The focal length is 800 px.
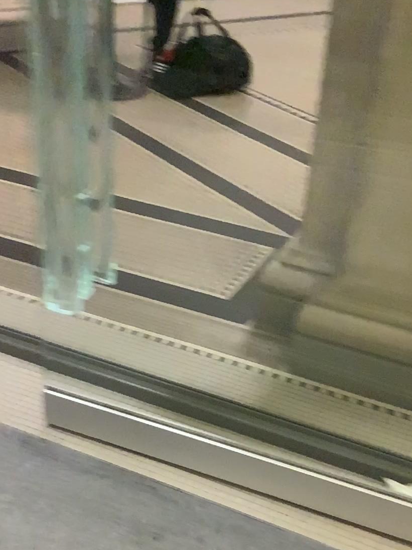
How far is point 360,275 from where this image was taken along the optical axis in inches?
88.0

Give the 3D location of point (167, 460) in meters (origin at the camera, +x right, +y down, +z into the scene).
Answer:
(-0.09, 0.45, 1.91)

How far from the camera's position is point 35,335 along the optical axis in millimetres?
2402

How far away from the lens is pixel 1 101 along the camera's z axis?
4526 millimetres

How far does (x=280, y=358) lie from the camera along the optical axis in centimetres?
239

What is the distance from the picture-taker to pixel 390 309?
221 centimetres

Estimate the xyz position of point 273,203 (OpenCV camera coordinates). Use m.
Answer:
(0.29, -0.31, 3.50)

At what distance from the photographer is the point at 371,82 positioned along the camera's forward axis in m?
2.01

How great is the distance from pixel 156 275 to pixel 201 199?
0.66m

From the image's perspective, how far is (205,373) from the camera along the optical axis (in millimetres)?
2302

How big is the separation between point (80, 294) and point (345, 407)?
2.64 ft

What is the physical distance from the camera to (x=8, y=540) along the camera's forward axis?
170 cm

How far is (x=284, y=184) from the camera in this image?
3664mm

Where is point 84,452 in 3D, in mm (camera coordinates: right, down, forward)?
(-301, 440, 1957)

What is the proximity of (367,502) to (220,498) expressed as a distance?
343mm
